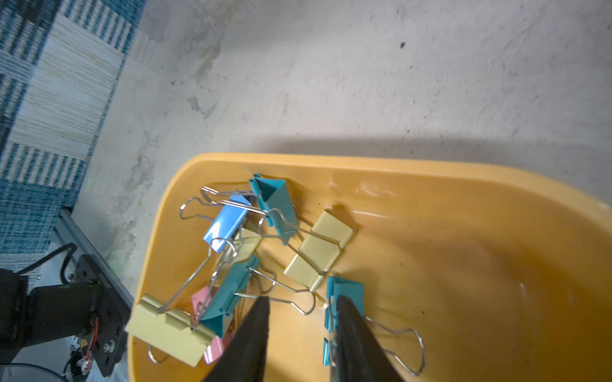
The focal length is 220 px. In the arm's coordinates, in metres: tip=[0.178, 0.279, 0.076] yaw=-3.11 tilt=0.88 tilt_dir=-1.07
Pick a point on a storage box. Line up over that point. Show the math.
Storage box: pixel (331, 159)
Going straight down, the gripper lands at: (348, 293)
Gap right in the image ≈ 0.016 m (measured in the arm's xy plane; from this camera angle, the point appears left of the landing spot)
Gap up in the image ≈ 0.064 m
Image right, in the arm's axes = (cos(yaw), sin(yaw)) = (cos(-3.11), sin(-3.11)) = (-1.000, -0.032)
Image up, in the arm's axes = (-sin(yaw), cos(yaw)) = (0.032, -1.000)
Move = gap right · image right + gap up · image up = 0.016 · (-1.000, -0.032) + 0.064 · (0.032, -1.000) = (-0.014, -0.065) m
Goal = tip + move = (0.178, 0.279) + (-0.014, -0.065) = (0.164, 0.214) m
Distance to move = √((-0.014)² + (-0.065)²) = 0.066 m
Lined up already (within 0.02 m)? 0.066 ≥ 0.02, so no
